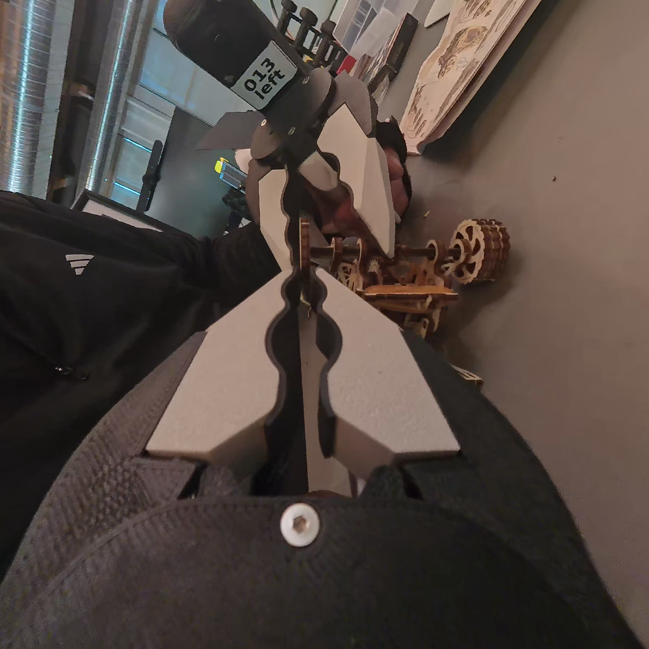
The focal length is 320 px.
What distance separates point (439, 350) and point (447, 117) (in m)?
0.157

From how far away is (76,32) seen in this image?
3056mm

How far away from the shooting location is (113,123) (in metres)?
3.835

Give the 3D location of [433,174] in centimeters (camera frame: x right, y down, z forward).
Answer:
(8.6, -12.3, 25.8)

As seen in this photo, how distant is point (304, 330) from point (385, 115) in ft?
1.065

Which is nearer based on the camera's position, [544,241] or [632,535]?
[632,535]

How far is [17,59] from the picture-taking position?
7.602 ft

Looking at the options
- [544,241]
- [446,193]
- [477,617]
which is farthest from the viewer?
[446,193]

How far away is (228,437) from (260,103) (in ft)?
0.785

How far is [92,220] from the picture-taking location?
1.131ft

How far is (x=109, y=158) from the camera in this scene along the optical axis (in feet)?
13.404

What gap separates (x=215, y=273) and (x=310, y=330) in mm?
165

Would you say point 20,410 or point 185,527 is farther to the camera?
point 20,410

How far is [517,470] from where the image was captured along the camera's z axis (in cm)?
6.6

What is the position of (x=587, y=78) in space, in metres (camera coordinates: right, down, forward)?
(0.127, -0.121, 0.158)

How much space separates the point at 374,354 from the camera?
0.293ft

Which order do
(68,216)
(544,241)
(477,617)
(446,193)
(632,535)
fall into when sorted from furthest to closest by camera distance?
1. (68,216)
2. (446,193)
3. (544,241)
4. (632,535)
5. (477,617)

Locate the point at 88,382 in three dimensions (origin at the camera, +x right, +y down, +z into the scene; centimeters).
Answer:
(-20.5, 4.8, 27.2)

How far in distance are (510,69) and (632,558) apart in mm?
268

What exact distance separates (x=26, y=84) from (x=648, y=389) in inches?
158.89

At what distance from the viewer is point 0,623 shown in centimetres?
4.3

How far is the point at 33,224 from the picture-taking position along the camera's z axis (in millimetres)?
300
